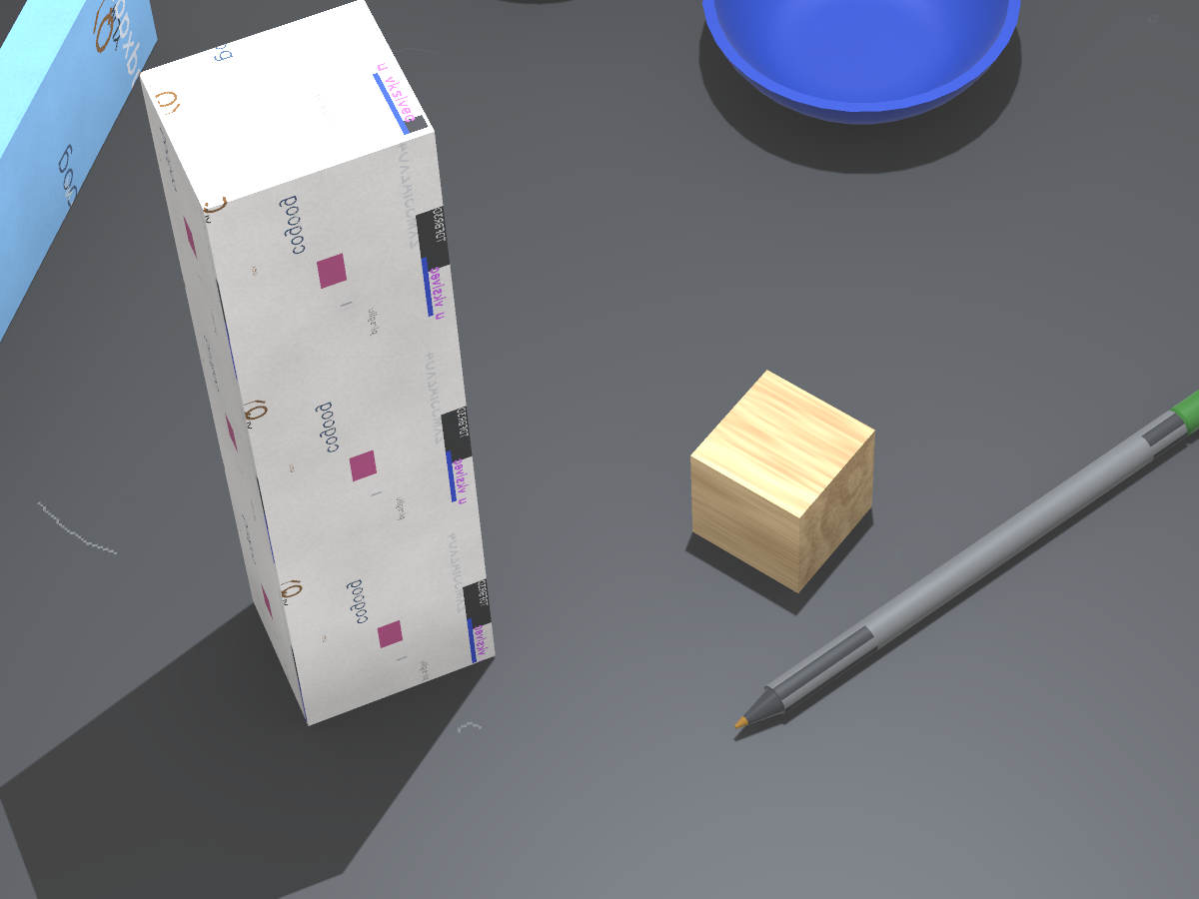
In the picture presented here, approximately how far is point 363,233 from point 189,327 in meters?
0.202

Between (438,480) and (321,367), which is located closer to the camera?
(321,367)

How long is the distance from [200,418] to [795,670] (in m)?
0.164

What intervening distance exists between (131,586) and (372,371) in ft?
0.459

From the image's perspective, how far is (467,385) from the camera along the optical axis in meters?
0.830

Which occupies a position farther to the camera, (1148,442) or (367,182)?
(1148,442)

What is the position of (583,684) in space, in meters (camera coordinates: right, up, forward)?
(-0.004, -0.054, 0.777)

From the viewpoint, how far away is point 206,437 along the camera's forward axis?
823mm

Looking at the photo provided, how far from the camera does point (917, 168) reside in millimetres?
866

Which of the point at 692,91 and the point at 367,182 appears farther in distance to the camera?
the point at 692,91

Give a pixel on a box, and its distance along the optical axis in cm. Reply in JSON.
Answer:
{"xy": [329, 351], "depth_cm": 67.3}

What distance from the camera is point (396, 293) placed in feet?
2.191

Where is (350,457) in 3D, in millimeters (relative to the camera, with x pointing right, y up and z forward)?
(-52, -2, 702)

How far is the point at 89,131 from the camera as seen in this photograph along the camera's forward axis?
0.869 m

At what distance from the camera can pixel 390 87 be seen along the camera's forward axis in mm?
642

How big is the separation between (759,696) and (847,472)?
2.19 inches

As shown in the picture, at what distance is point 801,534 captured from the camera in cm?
77.2

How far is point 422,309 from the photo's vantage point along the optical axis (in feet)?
2.214
